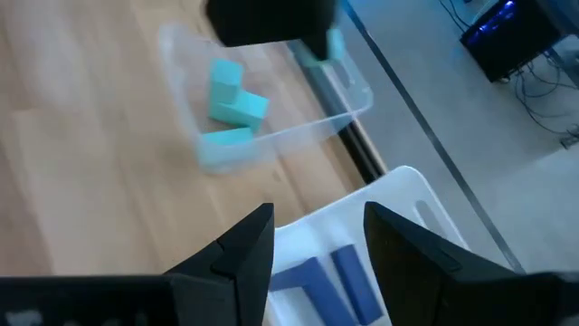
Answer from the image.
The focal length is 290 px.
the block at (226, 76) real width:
30 mm
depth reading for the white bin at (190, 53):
363 mm
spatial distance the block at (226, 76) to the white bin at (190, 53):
111 mm
